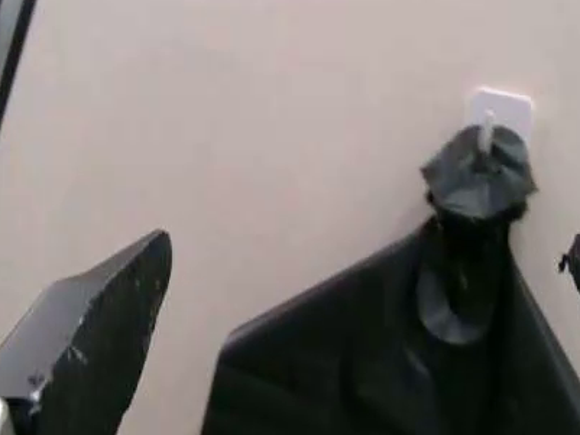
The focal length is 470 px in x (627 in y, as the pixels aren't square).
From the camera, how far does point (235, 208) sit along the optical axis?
44.2 cm

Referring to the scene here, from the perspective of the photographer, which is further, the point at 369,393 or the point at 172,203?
the point at 172,203

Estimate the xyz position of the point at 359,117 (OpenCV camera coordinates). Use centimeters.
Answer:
(5.9, -6.3, 39.7)

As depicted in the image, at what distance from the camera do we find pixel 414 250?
33.2 cm

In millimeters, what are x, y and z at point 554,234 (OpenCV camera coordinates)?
(182, 9, 312)

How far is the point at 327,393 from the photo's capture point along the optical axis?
0.324 m

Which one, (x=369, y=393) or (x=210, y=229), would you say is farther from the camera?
(x=210, y=229)

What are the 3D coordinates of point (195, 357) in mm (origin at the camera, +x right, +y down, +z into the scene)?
(-86, 97, 433)

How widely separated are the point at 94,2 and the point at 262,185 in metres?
0.314

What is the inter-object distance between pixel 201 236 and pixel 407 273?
8.20 inches

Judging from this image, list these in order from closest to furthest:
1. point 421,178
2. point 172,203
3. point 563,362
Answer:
1. point 563,362
2. point 421,178
3. point 172,203

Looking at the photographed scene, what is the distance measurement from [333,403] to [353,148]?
0.527 ft

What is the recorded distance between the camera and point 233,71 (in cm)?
47.0

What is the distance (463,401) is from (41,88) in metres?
0.567

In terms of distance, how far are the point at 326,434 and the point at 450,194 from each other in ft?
0.491

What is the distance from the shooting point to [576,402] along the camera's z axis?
0.262 meters

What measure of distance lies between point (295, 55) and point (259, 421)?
246 mm

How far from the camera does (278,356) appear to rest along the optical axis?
1.107ft

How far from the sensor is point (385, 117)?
0.387 m

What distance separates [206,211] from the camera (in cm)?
45.7

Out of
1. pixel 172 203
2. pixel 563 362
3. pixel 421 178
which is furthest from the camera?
pixel 172 203

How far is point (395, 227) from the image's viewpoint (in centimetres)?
36.6

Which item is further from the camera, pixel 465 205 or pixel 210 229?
pixel 210 229
